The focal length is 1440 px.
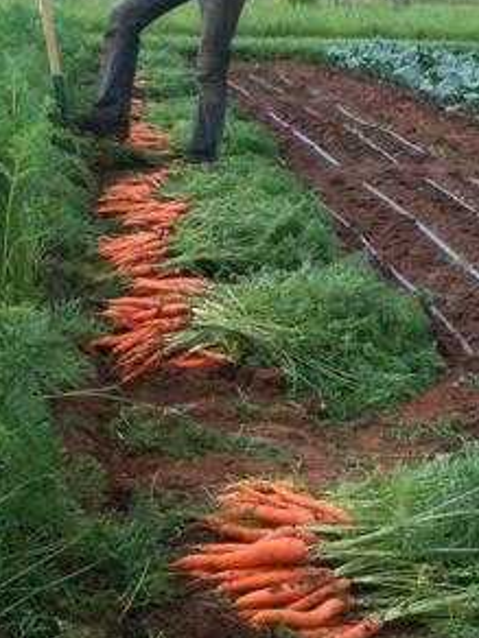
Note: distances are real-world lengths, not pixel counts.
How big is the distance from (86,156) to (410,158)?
3257mm

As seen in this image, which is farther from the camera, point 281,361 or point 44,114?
point 44,114

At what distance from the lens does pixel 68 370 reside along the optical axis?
16.2 ft

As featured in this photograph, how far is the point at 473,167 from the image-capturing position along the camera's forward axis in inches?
462

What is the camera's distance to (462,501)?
14.2 ft

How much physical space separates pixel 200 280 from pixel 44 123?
113cm

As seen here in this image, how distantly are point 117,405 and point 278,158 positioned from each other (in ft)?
19.5

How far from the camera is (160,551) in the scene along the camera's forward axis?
430 cm

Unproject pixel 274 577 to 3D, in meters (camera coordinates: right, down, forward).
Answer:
(0.10, 0.76, 4.16)

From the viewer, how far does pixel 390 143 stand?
12.9 m

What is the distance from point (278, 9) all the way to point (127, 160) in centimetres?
1952

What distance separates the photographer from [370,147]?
12.6 m

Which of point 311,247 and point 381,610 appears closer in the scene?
point 381,610

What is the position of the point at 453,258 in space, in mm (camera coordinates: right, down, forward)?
(1260, -354, 8403)

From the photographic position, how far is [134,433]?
5.46 meters

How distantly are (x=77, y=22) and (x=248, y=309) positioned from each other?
13.0 m

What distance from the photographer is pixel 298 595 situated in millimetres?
4109

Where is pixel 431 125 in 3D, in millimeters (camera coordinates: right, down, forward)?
(1924, -1934, 14341)

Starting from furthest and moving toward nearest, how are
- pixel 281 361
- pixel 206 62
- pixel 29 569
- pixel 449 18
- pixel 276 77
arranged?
pixel 449 18 > pixel 276 77 > pixel 206 62 > pixel 281 361 > pixel 29 569

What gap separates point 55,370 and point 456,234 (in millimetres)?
4784

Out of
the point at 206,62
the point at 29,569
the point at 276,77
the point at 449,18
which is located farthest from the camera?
the point at 449,18

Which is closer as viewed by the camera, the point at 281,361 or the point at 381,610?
the point at 381,610

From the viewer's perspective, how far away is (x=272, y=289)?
665 cm
